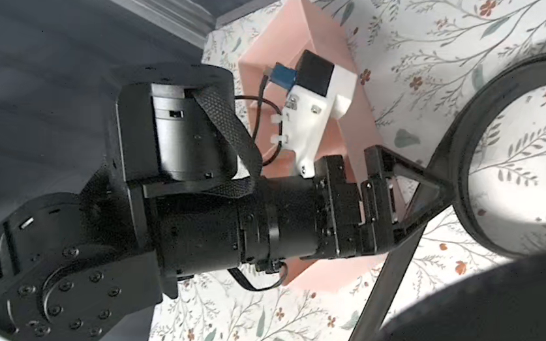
the surface at (499, 85) camera depth:
13.7 in
the coiled belt at (480, 112) camera depth:
14.2 in
the surface at (426, 287) camera depth:
14.5 in
the surface at (191, 175) camera depth:
10.9 in
the surface at (147, 134) camera depth:
10.5 in
the surface at (108, 276) camera depth:
10.3 in
